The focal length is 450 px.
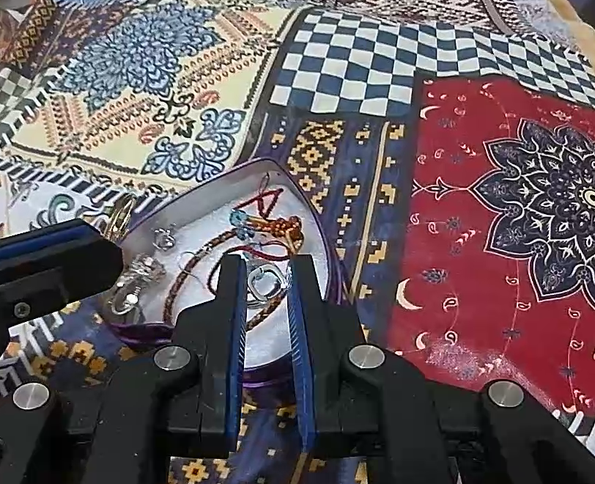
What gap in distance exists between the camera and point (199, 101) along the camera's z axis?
0.869 feet

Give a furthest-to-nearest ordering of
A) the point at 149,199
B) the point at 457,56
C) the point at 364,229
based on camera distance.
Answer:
the point at 457,56 → the point at 149,199 → the point at 364,229

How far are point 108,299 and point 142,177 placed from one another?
0.098m

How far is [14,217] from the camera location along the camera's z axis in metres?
0.232

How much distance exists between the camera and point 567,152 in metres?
0.202

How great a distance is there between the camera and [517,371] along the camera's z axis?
14.7 cm

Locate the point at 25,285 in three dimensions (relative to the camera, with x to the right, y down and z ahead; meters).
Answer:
(-0.073, 0.015, 0.108)

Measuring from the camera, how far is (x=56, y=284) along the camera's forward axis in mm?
114

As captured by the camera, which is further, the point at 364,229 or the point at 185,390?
the point at 364,229

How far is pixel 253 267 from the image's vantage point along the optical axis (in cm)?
17.8

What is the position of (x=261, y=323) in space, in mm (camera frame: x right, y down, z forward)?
(-12, 29, 158)

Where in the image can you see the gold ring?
(122,216)

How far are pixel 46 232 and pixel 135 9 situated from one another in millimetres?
415

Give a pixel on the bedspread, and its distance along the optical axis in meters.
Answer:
(566, 202), 0.182 meters

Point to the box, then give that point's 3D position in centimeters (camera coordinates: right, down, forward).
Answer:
(269,169), at (-1.2, -3.2, 19.6)

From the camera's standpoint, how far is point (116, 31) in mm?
324

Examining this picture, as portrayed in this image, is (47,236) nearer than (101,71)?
Yes

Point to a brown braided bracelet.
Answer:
(179, 280)

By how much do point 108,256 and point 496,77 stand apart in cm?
24.9

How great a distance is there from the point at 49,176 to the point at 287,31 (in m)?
0.187

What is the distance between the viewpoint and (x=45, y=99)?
0.288 m

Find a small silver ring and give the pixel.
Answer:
[262, 284]
